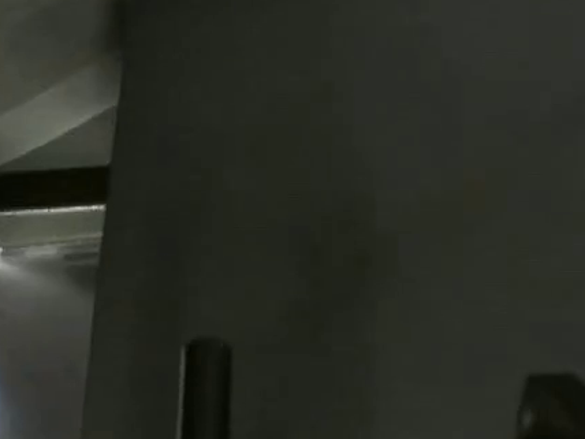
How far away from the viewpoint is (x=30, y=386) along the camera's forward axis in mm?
336

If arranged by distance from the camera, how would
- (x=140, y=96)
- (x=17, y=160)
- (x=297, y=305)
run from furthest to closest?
(x=17, y=160), (x=140, y=96), (x=297, y=305)

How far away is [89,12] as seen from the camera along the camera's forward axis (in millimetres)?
644

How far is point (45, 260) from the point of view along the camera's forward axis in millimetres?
356

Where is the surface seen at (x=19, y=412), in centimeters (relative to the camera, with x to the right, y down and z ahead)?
(-9.2, 6.6, 33.1)

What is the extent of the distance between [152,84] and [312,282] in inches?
3.83

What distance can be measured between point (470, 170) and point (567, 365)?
0.224 feet

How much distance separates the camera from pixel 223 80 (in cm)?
34.0

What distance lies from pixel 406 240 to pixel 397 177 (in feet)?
0.077

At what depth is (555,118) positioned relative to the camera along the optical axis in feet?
1.062

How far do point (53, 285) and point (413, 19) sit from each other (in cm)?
15.1

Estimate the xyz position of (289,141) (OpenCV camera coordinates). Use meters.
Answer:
(-0.002, -0.024, 0.322)

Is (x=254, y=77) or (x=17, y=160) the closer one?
(x=254, y=77)

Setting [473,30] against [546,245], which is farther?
[473,30]

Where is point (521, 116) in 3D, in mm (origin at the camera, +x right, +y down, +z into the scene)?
(66, -30, 324)

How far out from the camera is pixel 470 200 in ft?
1.000

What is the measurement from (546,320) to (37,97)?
492 mm

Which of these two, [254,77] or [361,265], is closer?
[361,265]

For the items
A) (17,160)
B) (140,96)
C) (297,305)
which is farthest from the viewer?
(17,160)

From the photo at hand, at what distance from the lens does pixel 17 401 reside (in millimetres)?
332

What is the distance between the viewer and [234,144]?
32.1 centimetres

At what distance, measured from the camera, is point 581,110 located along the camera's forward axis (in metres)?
0.325

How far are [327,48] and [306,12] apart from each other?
19 millimetres
